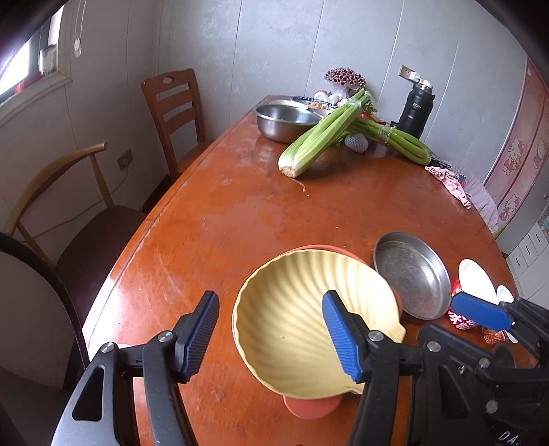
The black flask at pixel (417, 110) sits 49.3 centimetres from the camera.
Between the orange plate at pixel (311, 407) and pixel (369, 251), the one lying at greater depth is pixel (369, 251).
The distance between the lens and pixel (445, 289) is 21.6 centimetres.
Looking through the camera, the brown table at pixel (223, 223) is about 26.5 centimetres away.
